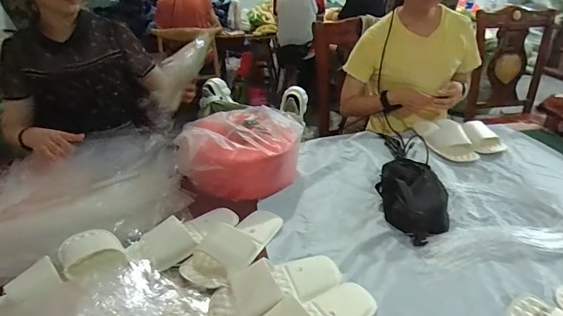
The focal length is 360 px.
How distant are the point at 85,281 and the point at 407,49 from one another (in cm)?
106.8

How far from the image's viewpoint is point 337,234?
29.43 inches

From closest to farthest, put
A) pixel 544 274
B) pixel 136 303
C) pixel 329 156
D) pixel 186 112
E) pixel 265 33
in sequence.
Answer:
pixel 136 303, pixel 544 274, pixel 329 156, pixel 186 112, pixel 265 33

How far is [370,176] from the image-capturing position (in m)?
0.926

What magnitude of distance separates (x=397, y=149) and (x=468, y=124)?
22.6 centimetres

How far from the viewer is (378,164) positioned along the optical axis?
37.97 inches

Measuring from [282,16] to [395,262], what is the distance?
1.963 metres

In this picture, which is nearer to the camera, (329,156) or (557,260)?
(557,260)

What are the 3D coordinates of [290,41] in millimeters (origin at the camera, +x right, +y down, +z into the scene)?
(61, -762, 2330)

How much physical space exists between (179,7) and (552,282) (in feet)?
7.485

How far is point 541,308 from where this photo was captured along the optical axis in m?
0.547

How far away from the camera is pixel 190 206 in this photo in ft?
2.692

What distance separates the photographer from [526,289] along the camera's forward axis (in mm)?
596

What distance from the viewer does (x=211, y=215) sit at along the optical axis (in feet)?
2.593

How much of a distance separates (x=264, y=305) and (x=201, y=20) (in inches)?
82.47

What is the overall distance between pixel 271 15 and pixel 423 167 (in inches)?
82.36

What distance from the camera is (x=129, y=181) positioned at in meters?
0.795

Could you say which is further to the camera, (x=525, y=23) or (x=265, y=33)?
(x=265, y=33)

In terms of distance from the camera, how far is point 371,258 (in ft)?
2.251

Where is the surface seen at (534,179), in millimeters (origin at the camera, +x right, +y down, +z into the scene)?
(627, 53, 880)

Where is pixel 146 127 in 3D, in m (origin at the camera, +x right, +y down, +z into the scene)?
(-0.412, -0.094, 1.087)

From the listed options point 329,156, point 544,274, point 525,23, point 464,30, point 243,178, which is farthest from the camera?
point 525,23

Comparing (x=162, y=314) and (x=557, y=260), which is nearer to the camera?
(x=162, y=314)
